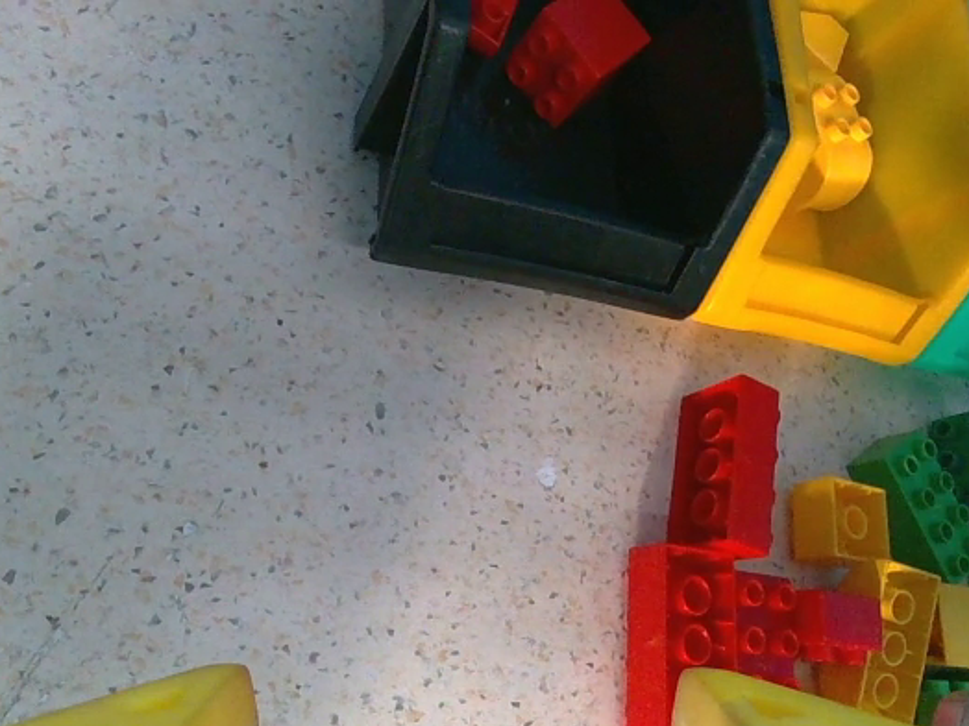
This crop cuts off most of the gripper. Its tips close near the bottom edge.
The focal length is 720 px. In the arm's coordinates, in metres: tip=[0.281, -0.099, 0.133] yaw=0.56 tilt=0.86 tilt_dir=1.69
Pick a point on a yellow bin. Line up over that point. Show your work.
Yellow bin: at (886, 211)
Going straight down, the gripper lands at: (267, 673)
Error right in the image ≈ 0.243 m
Error up in the image ≈ 0.192 m
Image right, in the arm's axes = (cos(yaw), sin(yaw)) = (cos(0.56), sin(0.56)) = (0.847, 0.531)
Image up, in the arm's axes = (-sin(yaw), cos(yaw)) = (-0.531, 0.847)
Move = error right × image right + error up × image up = 0.243 × (0.847, 0.531) + 0.192 × (-0.531, 0.847) = (0.104, 0.292) m
New position = tip + move = (0.281, -0.099) + (0.104, 0.292) = (0.385, 0.193) m
Distance to move = √(0.104² + 0.292²) = 0.310 m
Lined up to begin with (within 0.02 m)? 0.310 ≥ 0.02, so no
